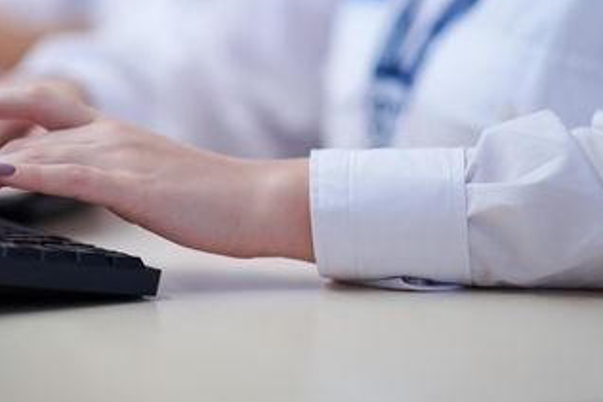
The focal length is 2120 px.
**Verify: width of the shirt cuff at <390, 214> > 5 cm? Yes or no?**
yes

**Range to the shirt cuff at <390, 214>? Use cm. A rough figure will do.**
102 cm

